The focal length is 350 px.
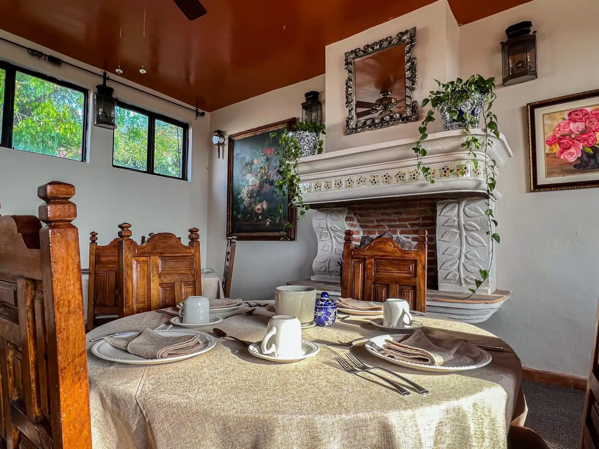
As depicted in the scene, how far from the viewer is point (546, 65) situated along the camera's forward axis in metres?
2.52

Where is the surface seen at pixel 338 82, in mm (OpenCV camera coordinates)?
(339, -1221, 3025)

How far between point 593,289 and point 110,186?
4.22 meters

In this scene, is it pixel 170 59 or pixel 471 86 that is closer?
pixel 471 86

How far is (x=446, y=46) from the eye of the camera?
8.20 feet

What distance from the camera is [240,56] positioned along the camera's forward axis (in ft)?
11.3

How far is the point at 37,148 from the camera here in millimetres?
3211

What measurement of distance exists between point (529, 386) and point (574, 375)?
293mm

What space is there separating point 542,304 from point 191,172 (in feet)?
13.0

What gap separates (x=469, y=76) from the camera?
2.84 meters

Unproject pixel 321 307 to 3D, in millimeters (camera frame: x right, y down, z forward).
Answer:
(64, 242, 1028)

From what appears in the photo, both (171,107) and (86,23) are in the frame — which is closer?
(86,23)

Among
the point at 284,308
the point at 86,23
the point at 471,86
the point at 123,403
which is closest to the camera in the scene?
the point at 123,403

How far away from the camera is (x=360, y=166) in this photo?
2.69 m

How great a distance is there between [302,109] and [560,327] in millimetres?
2997

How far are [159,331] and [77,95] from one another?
356 centimetres

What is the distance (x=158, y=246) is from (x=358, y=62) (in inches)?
91.0

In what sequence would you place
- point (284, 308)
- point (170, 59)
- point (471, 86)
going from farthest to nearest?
point (170, 59)
point (471, 86)
point (284, 308)

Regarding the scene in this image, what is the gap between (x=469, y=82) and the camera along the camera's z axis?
2199mm

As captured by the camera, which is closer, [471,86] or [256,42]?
[471,86]

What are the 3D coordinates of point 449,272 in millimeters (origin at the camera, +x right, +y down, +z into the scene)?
(1105, 355, 2596)

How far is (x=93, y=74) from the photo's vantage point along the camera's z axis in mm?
3588

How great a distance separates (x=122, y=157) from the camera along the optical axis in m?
3.87
